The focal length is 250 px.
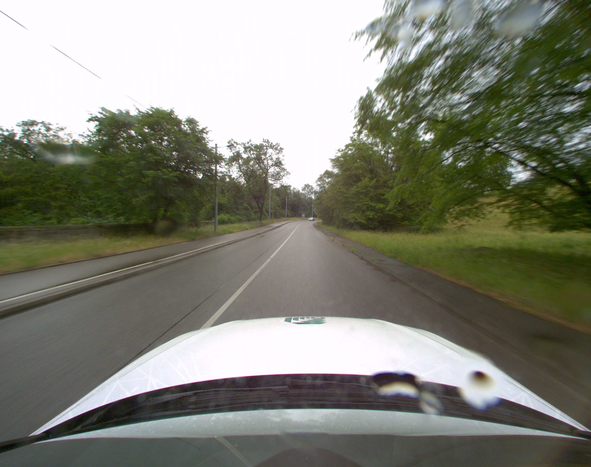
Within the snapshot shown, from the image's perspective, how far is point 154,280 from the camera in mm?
6932

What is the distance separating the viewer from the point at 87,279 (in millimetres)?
6535

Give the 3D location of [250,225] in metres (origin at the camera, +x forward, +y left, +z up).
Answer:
(38.77, 6.91, 1.21)

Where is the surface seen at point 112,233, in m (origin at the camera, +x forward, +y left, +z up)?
(17.45, 12.51, 0.05)

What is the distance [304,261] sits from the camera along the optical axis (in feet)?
32.2

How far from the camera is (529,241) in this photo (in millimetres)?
14088

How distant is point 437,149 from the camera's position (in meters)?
6.32

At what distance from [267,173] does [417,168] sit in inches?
1426

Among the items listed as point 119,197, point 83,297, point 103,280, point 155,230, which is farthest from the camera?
point 155,230

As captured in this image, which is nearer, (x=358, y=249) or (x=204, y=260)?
(x=204, y=260)

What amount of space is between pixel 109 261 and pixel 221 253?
4.55 m

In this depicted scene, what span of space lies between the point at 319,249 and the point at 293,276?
24.0 feet

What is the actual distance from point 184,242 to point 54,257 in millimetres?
8036

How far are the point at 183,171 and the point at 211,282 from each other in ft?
48.2

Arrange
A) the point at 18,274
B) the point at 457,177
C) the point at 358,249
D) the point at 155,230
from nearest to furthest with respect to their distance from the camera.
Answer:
1. the point at 18,274
2. the point at 457,177
3. the point at 358,249
4. the point at 155,230

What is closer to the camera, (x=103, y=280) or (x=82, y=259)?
(x=103, y=280)

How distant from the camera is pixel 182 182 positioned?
19501 mm

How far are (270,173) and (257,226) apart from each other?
465 inches

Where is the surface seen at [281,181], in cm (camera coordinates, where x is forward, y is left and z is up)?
(5001, 277, 1043)

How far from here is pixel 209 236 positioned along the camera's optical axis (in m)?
21.0

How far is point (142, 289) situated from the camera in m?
5.88

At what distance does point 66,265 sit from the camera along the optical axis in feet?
27.0
